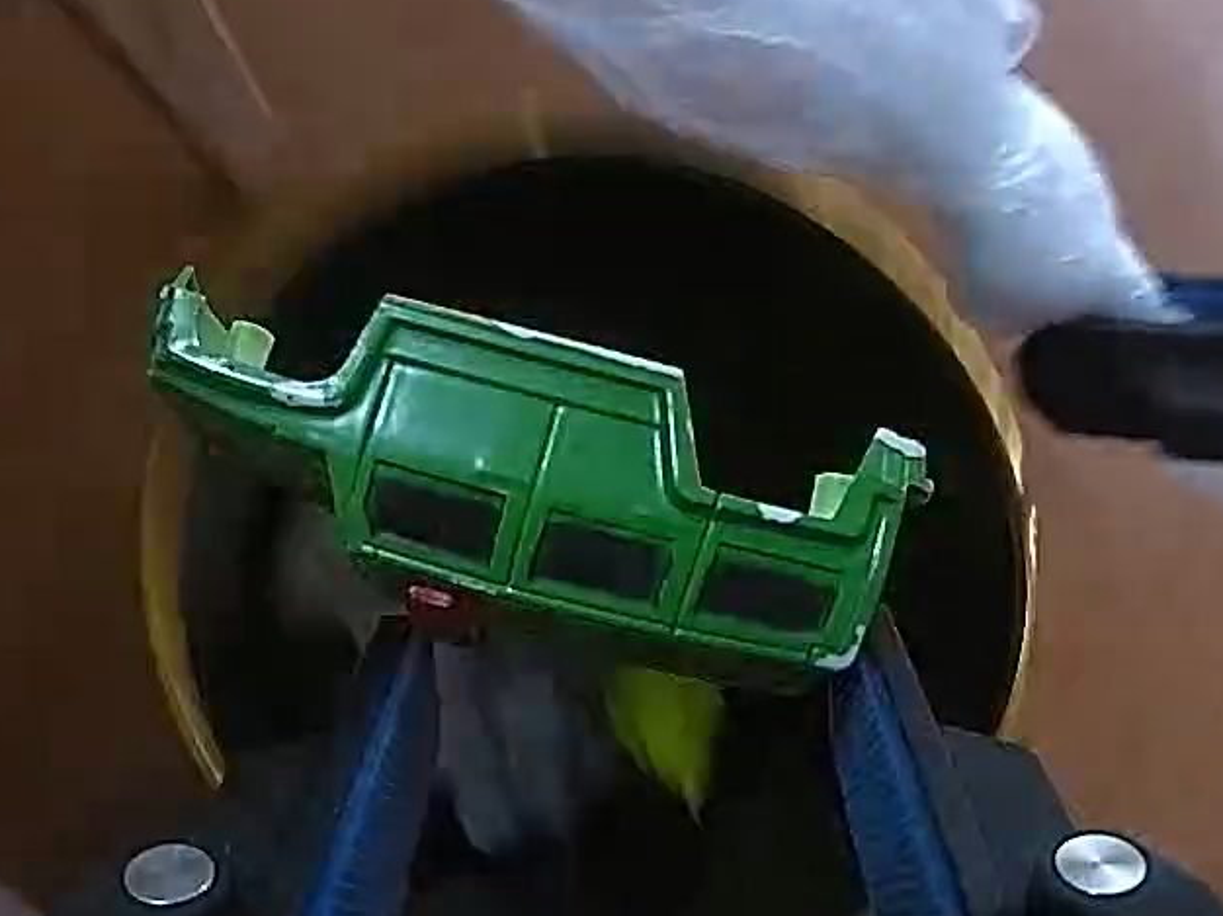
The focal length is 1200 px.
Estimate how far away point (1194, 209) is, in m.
0.767
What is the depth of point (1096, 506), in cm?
65.3
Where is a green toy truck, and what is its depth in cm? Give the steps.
Location: (512, 467)
Opposite edges: (150, 362), (884, 581)
Apparent span = √((884 - 150)² + (581 - 362)²) = 766 px
True span ≈ 7.3 cm
Distance from the camera = focal length · true span / apparent span = 1200 · 7.3 / 766 = 11.4 cm
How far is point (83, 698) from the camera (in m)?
0.512
